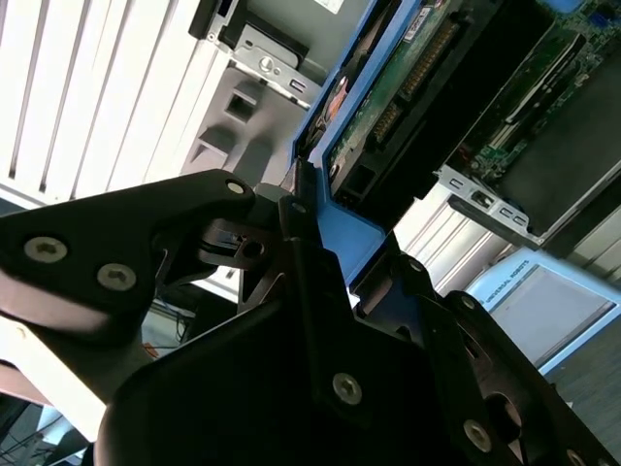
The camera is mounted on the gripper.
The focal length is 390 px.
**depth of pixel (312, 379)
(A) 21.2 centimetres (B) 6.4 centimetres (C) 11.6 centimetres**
B

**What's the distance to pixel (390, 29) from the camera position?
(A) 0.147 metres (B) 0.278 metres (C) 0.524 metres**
A

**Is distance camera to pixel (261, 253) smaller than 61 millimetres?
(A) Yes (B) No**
B

